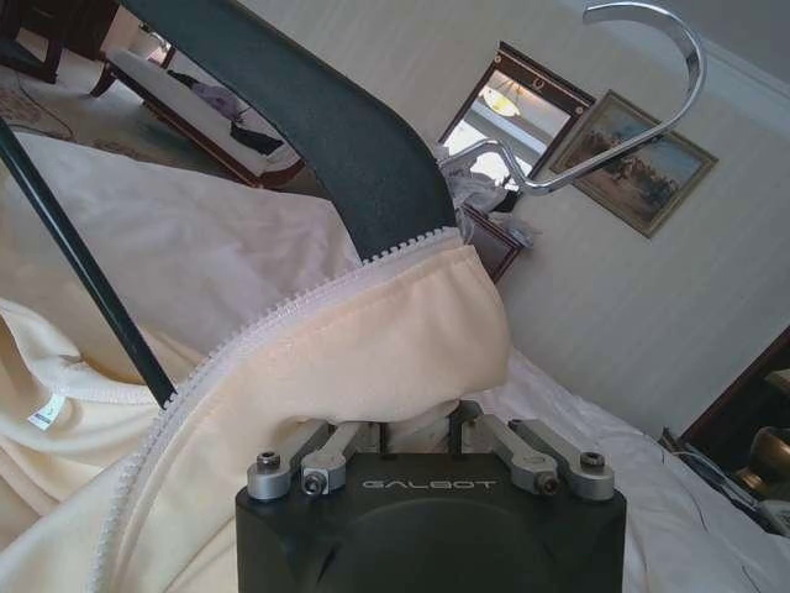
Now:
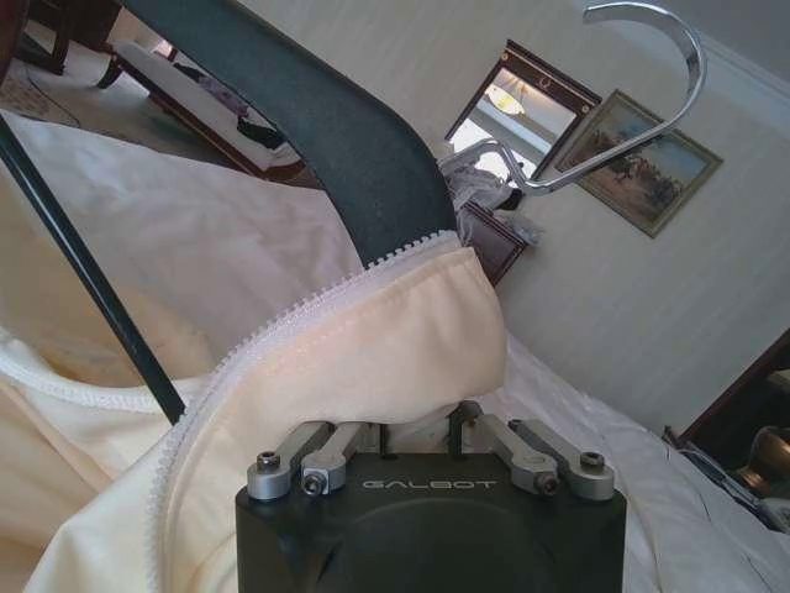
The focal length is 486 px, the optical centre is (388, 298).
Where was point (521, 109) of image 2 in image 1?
[516, 110]
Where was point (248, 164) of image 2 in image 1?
[242, 171]
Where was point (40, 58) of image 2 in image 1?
[31, 67]
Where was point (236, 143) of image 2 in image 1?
[230, 150]
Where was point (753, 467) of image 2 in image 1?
[752, 468]
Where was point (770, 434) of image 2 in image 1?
[770, 434]
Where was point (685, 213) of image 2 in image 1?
[681, 212]
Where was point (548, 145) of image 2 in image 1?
[543, 146]
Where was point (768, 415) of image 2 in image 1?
[768, 415]
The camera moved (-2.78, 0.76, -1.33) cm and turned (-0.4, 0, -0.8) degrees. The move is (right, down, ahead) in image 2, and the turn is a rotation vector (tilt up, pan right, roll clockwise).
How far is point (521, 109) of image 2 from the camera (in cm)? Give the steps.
Same point in image 1: (516, 110)
Lens distortion: small
With the camera's turn undone = (516, 110) rotated by (0.4, 0, 0.8) degrees = (519, 108)
Parallax in x = 519 - 521 = -2 px, too small to triangulate
Depth by eye: about 332.3 cm
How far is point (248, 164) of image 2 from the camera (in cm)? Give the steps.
Same point in image 1: (242, 171)
Lens distortion: small
With the camera's turn undone = (242, 171) rotated by (0.4, 0, 0.8) degrees = (244, 165)
Parallax in x = 244 - 248 = -4 px, too small to triangulate
Depth by eye: about 314.6 cm
